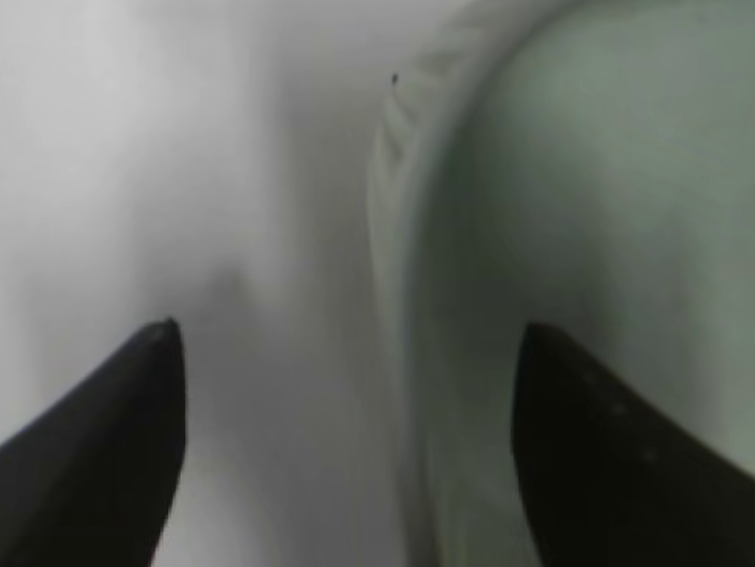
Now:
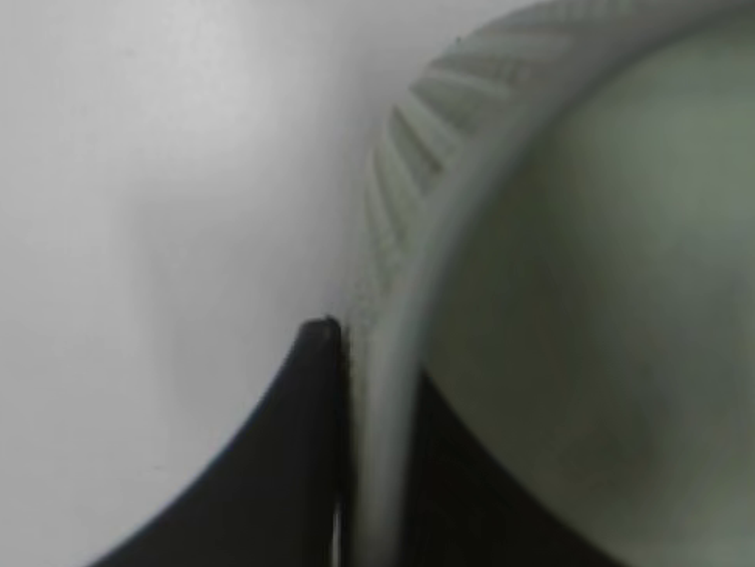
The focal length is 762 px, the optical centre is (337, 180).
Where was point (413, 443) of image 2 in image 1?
on the gripper
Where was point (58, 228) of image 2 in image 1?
out of view
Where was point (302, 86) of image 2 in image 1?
[201, 132]
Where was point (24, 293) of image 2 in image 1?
out of view
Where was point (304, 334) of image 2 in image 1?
on the gripper
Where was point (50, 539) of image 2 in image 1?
out of view
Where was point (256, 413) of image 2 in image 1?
on the gripper
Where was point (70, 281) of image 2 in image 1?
out of view
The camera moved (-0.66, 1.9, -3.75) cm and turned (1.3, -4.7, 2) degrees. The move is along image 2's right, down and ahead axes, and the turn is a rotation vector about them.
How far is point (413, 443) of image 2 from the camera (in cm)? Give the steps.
In image 1: it moves with the camera, so can't triangulate
Estimated depth ≈ 8.3 cm
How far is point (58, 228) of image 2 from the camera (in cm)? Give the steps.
In image 1: out of view, so can't triangulate
Estimated depth ≈ 20.6 cm
